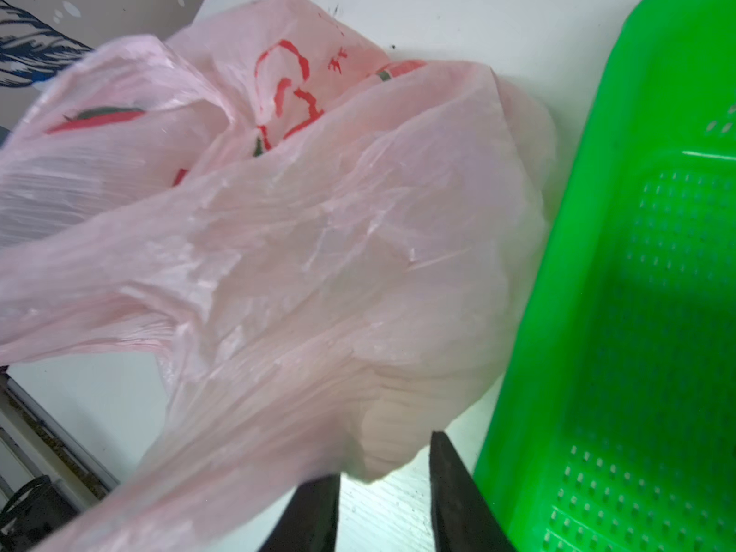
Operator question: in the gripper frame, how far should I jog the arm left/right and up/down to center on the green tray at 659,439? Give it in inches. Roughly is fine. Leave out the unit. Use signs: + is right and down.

[+6, +3]

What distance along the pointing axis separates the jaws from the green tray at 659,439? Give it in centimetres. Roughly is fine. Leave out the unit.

5

